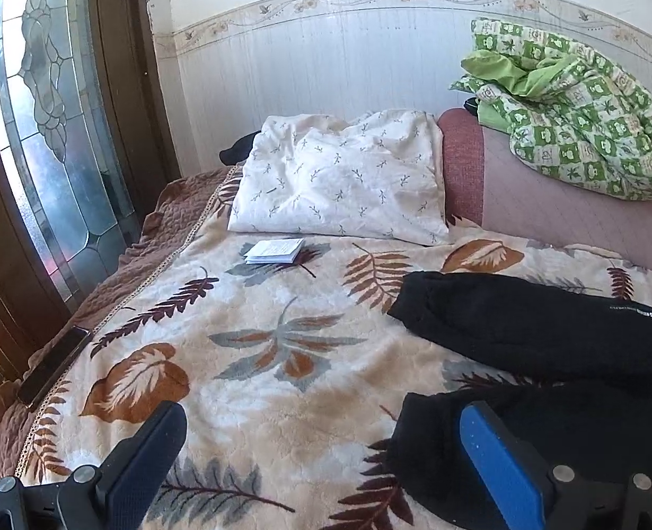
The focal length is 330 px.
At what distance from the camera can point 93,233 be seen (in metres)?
0.775

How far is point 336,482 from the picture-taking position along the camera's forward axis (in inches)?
8.28

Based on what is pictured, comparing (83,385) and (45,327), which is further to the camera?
(45,327)

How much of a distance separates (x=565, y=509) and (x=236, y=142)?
34.23 inches

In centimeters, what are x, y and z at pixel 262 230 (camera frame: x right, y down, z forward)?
(-11.3, -6.2, 57.5)

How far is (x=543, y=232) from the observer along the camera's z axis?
21.47 inches

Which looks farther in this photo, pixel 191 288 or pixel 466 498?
pixel 191 288

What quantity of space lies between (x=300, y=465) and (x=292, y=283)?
26.8 cm

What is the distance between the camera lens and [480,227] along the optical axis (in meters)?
0.591

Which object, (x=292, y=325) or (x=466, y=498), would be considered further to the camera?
(x=292, y=325)

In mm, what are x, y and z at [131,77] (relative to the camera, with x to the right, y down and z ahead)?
(-614, -630, 786)

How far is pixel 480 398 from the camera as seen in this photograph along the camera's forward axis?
0.262 meters

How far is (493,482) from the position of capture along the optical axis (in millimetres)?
69

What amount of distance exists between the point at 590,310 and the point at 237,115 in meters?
1.081

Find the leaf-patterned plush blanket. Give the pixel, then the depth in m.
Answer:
(272, 375), 0.306 m

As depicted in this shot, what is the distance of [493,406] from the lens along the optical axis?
0.254 metres

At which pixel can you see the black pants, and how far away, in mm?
[580,370], 261 mm

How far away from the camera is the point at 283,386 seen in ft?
0.914

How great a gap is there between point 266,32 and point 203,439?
1026 millimetres
